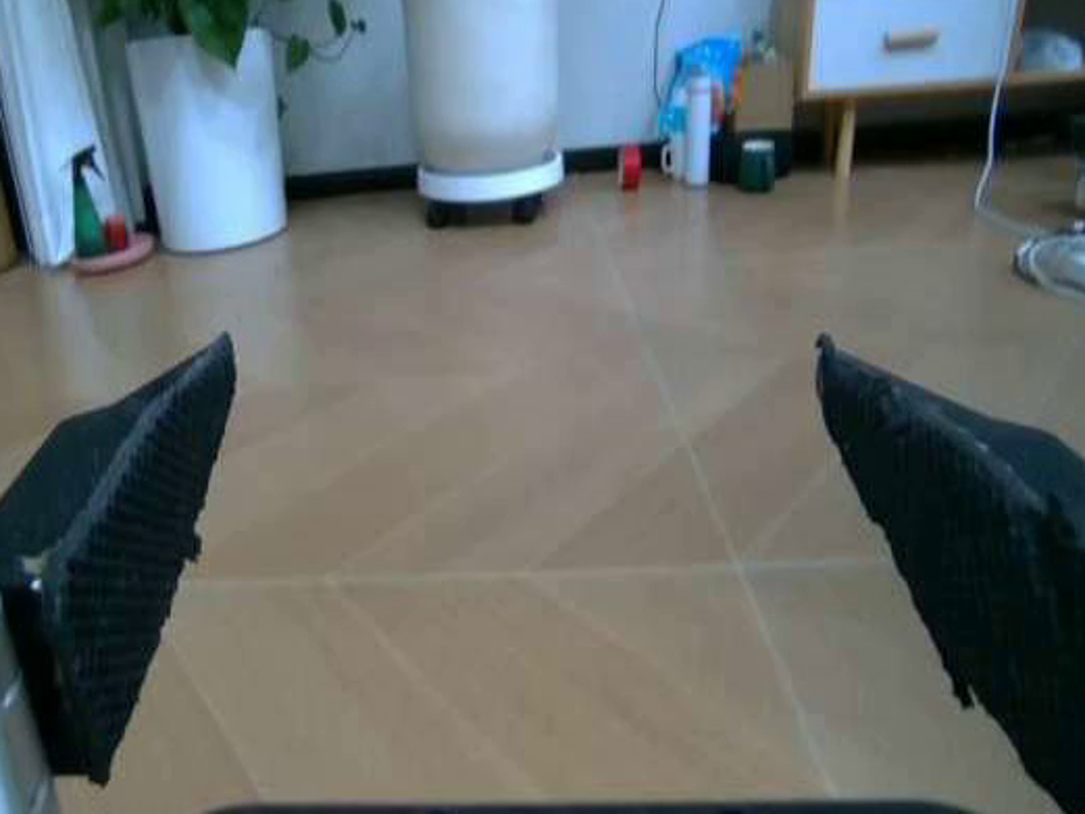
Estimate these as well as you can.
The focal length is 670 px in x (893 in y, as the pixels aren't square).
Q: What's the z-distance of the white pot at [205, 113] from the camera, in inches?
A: Its depth is about 67in.
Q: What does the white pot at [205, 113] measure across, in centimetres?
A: That'd be about 35cm.
